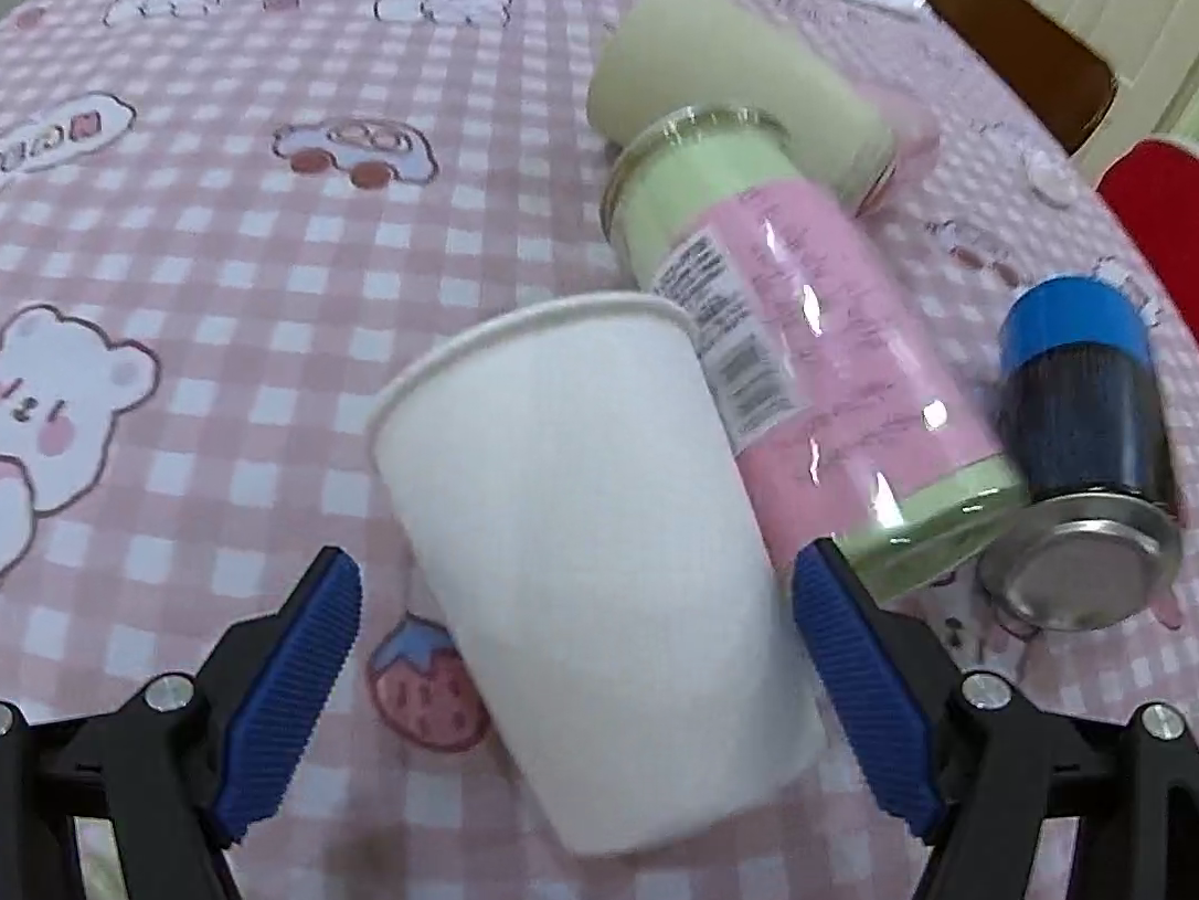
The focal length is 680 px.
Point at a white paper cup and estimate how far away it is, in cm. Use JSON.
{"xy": [591, 563], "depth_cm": 10.0}
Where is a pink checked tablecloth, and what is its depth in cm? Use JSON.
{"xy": [214, 253], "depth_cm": 19.6}
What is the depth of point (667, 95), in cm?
21.5
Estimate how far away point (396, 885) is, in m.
0.104
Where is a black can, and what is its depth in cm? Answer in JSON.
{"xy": [1081, 453], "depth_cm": 14.3}
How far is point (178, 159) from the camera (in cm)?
22.1
